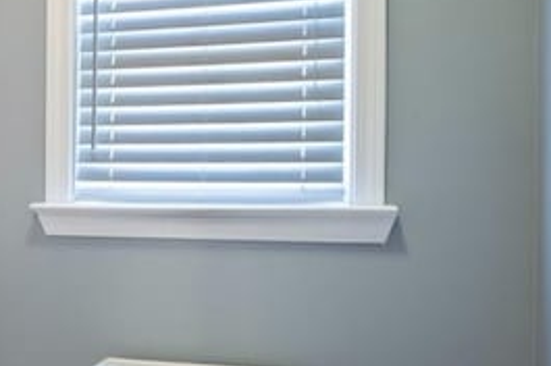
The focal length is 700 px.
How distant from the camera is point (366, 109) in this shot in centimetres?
154

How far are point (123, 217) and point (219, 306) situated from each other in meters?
0.30

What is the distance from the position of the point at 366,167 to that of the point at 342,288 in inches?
10.4

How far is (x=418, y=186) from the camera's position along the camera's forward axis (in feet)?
5.07

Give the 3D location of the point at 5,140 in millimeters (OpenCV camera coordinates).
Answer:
(-673, -105, 1642)

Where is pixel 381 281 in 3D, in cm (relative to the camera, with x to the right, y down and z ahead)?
(21, 21, 156)

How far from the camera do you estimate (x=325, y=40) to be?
1.58 metres

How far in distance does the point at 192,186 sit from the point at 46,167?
36 cm

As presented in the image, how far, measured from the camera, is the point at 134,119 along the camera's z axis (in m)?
1.64

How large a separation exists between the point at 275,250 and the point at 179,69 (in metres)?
0.47

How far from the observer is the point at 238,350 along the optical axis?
159 cm

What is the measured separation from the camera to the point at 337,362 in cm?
157

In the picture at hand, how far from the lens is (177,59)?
1619mm

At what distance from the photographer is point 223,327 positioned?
1596mm

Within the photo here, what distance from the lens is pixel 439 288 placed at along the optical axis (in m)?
1.55

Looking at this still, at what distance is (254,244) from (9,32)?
2.61 ft

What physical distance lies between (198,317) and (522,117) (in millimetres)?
793

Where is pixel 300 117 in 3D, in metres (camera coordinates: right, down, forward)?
(0.05, -0.15, 1.59)
